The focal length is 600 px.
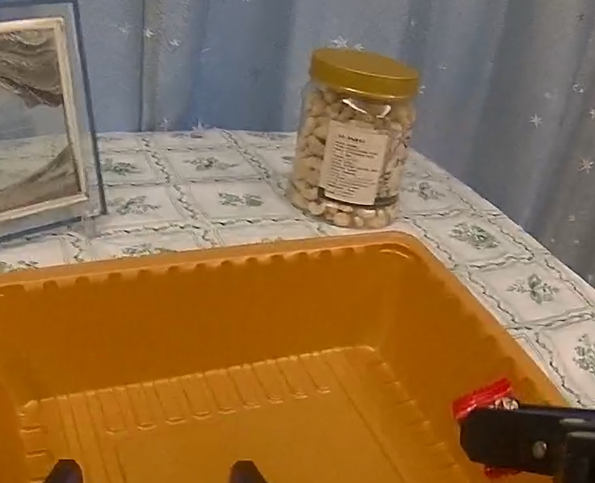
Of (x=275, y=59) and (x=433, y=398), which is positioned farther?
(x=275, y=59)

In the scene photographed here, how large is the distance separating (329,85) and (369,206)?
0.106m

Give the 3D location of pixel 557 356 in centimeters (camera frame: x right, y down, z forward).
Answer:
(19.5, 7.6, 40.5)

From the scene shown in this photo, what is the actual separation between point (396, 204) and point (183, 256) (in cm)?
28.7

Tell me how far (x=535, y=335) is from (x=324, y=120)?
23.7cm

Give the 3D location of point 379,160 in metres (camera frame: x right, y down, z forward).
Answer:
(0.069, -0.067, 0.489)

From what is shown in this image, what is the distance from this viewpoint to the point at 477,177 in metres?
0.989

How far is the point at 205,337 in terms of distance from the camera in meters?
0.310

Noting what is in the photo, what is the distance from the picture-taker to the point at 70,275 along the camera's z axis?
26.6 cm

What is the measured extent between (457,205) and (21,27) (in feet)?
1.431

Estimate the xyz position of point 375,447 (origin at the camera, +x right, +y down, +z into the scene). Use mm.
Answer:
(44, 105, 298)

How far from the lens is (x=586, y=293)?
491 millimetres

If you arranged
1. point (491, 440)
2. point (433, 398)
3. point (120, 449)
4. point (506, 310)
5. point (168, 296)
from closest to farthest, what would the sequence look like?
point (491, 440)
point (120, 449)
point (168, 296)
point (433, 398)
point (506, 310)

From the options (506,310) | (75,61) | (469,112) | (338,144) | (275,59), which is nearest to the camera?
(75,61)

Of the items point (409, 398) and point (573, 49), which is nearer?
point (409, 398)

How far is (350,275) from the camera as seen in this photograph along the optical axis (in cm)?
34.3

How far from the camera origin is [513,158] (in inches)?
36.98

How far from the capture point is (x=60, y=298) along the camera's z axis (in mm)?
264

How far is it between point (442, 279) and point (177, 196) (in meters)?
0.260

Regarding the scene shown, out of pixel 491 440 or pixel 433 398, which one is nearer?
pixel 491 440

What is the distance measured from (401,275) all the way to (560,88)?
0.684 m

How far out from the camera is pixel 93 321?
276 mm

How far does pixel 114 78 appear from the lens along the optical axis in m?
0.612
